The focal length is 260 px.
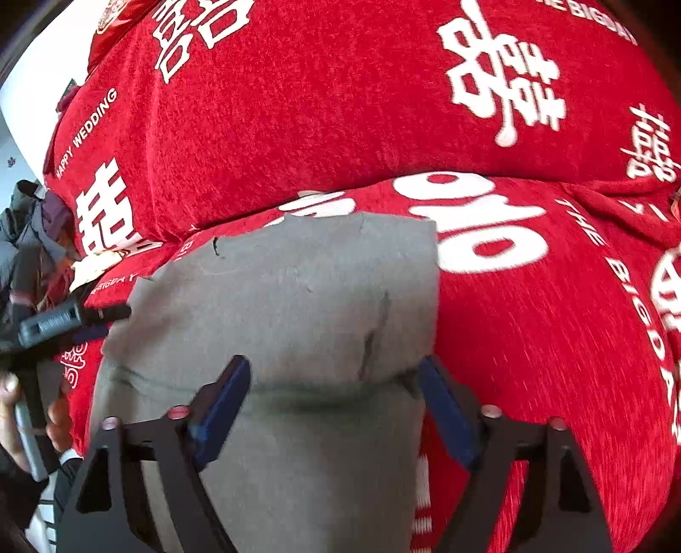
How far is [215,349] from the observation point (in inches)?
7.96

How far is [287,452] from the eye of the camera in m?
0.137

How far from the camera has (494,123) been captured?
21.7 centimetres

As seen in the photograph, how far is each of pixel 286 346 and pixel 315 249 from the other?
0.108 metres

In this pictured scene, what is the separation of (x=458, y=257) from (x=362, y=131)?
0.186 meters

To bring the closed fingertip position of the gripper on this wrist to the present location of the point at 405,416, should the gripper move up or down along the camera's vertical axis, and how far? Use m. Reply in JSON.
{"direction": "down", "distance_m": 0.032}

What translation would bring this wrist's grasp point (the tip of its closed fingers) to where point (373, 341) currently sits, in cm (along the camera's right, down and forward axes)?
(2.3, -0.4, 3.1)

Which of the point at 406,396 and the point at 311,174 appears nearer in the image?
the point at 406,396

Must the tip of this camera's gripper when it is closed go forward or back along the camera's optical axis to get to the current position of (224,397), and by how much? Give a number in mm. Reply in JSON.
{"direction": "back", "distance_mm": 48}

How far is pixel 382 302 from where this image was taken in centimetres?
18.0

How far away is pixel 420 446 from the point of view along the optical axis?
0.122 m

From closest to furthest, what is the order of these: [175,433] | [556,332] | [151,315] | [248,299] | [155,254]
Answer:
[175,433] → [556,332] → [248,299] → [151,315] → [155,254]

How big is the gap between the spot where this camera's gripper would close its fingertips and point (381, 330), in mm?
46

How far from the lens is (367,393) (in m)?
0.142

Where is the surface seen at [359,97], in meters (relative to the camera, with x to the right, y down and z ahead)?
(0.028, -0.217, 0.237)

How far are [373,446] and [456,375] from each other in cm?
6.5

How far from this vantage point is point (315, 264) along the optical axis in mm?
235

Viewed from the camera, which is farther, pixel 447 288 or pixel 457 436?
pixel 447 288

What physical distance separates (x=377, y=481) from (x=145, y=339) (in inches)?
11.13

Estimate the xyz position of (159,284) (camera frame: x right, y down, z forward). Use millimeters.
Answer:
(-260, -7, 326)

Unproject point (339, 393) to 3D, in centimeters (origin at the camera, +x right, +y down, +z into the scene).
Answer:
(0.3, 6.2, 14.6)

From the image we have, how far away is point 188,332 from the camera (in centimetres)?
23.1

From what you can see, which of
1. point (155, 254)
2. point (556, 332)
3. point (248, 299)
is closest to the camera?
point (556, 332)

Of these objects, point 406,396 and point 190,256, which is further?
point 190,256

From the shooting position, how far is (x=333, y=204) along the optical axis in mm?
331

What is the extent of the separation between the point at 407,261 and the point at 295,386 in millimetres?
125

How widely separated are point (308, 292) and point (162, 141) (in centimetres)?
38.2
